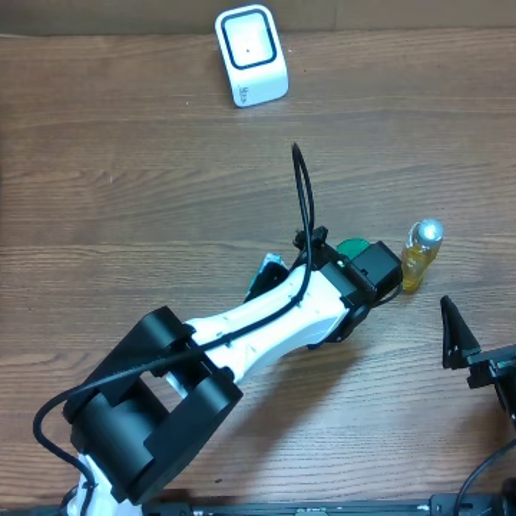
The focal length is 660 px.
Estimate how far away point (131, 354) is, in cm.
47.2
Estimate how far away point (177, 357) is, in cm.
49.6
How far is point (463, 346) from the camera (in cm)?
68.5
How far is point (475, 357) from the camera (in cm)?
67.8
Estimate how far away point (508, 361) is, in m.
0.68
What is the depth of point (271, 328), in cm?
52.9
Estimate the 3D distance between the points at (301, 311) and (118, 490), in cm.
20.3
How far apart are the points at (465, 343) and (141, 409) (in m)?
0.36
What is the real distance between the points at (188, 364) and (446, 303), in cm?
35.7
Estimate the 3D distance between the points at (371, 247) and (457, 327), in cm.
12.6
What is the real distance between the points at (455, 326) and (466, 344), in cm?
2.9
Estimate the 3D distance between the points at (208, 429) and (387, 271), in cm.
32.0
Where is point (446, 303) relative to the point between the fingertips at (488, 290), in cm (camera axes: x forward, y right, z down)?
-0.9, -5.0, 1.4
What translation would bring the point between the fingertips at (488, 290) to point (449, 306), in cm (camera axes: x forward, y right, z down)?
-1.8, -4.9, 1.7
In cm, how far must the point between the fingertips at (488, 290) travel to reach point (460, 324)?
6.9
